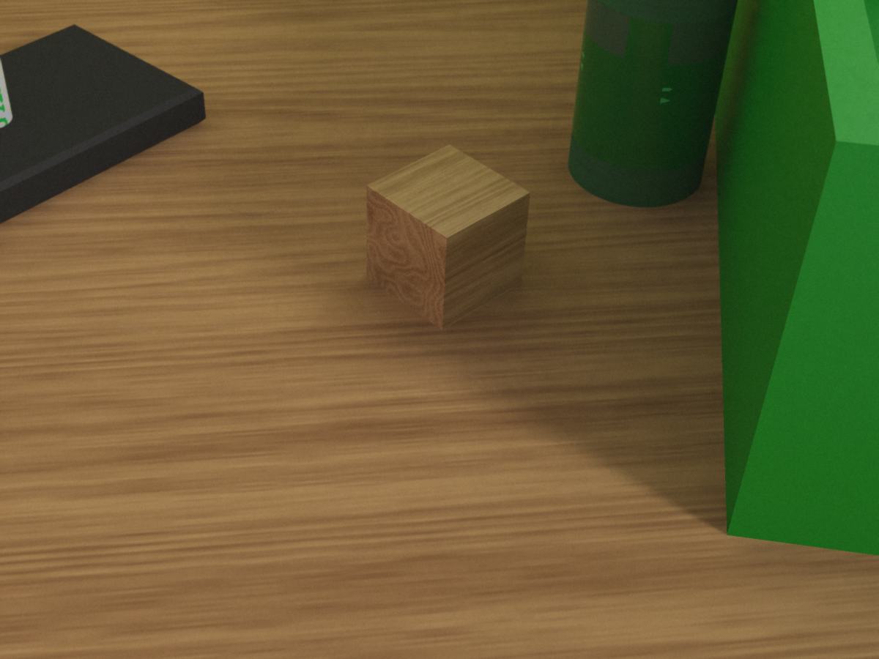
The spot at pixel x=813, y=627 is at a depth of 31.2 cm.
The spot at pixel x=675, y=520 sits 33.7 cm from the camera.
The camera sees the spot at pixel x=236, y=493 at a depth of 33.9 cm.
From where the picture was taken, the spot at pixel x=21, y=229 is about 42.3 cm away.
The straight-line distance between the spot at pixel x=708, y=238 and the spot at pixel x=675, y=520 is 12.8 cm.
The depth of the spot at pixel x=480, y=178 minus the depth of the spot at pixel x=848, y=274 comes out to 11.7 cm.
